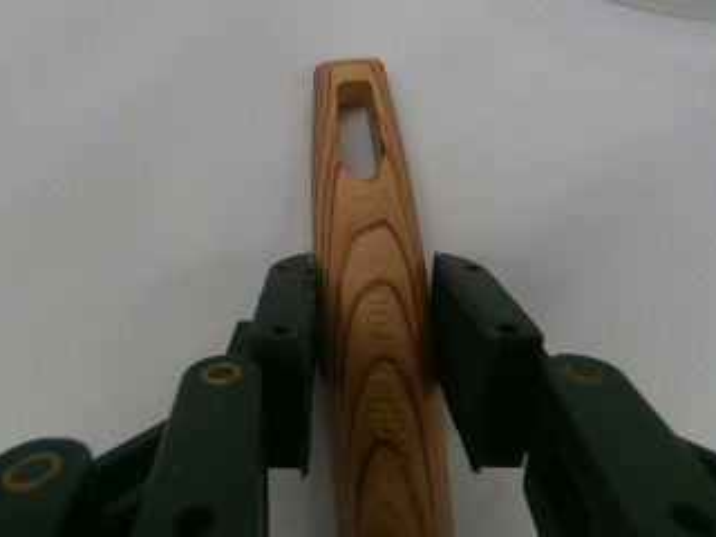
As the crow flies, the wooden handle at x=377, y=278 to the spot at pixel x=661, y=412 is 7.4cm.
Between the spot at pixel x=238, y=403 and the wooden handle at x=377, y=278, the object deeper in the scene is the wooden handle at x=377, y=278.
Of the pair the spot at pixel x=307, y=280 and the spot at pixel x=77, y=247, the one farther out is the spot at pixel x=77, y=247.
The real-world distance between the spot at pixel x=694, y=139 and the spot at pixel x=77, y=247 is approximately 14.5cm.
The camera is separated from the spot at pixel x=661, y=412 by 11.1cm.
